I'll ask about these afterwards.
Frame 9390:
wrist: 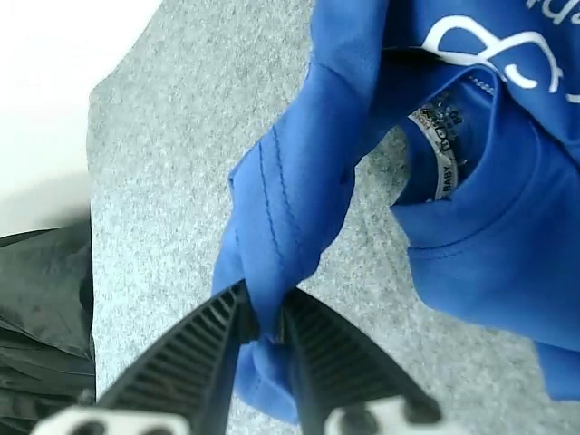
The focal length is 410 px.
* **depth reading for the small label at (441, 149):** 185 millimeters
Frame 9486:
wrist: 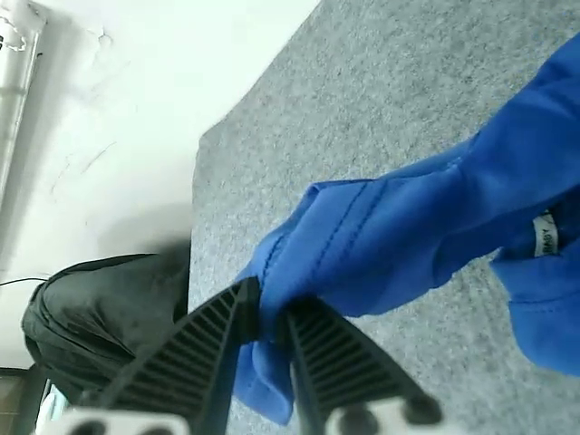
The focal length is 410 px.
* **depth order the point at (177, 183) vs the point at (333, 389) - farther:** The point at (177, 183)
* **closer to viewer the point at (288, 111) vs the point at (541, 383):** The point at (541, 383)
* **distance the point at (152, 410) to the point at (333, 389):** 36 millimeters
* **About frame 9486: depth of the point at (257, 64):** 535 millimeters
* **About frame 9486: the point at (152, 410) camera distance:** 79 millimeters
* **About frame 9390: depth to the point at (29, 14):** 450 millimeters
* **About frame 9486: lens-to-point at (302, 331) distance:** 105 millimeters
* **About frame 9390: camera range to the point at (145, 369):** 90 millimeters
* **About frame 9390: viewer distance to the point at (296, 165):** 112 millimeters
